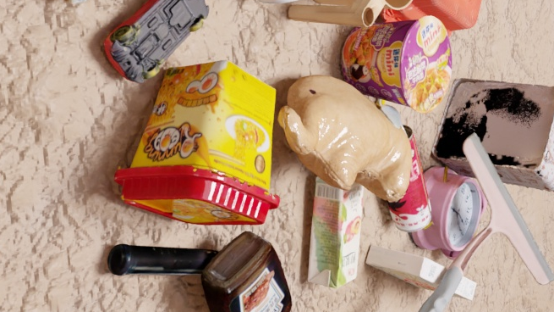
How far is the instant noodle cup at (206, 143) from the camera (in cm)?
68.2
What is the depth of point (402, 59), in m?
0.863
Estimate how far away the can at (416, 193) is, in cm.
98.9
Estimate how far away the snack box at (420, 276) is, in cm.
101.8
